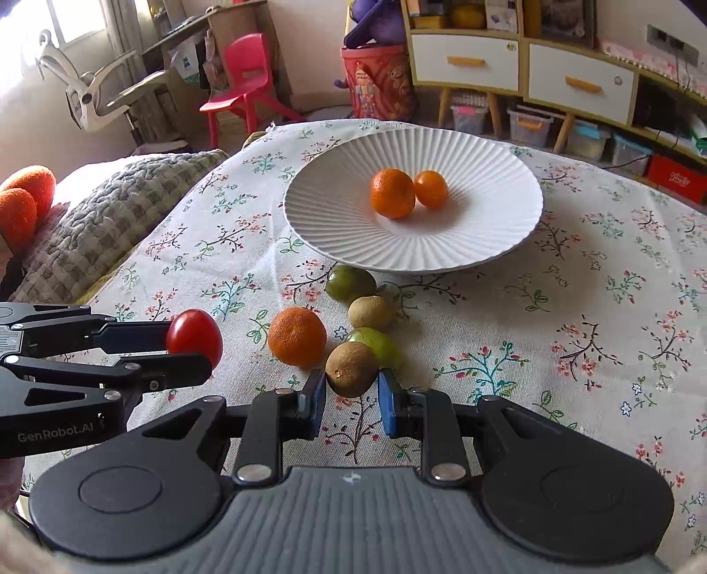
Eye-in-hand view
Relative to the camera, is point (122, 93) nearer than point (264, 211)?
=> no
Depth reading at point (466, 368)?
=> 18.2cm
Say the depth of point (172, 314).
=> 25.1cm
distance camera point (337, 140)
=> 38.2cm
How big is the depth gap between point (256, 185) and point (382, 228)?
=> 9.2cm
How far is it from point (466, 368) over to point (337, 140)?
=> 32.5cm
